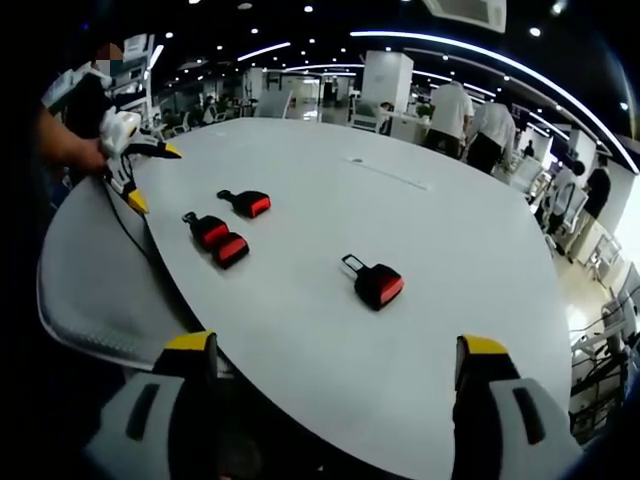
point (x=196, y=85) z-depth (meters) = 3.80
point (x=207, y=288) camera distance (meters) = 0.25
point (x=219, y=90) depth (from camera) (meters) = 4.29
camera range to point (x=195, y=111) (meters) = 3.98
